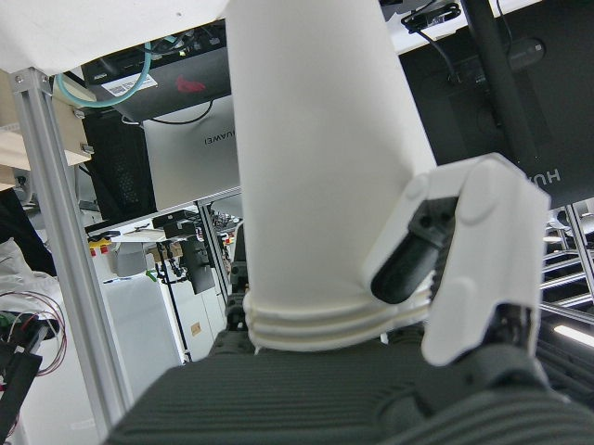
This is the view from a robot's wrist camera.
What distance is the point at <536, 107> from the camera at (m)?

Around 0.656 m.

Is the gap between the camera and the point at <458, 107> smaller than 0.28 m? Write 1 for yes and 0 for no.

0

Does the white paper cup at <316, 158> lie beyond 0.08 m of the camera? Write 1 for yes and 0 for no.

1

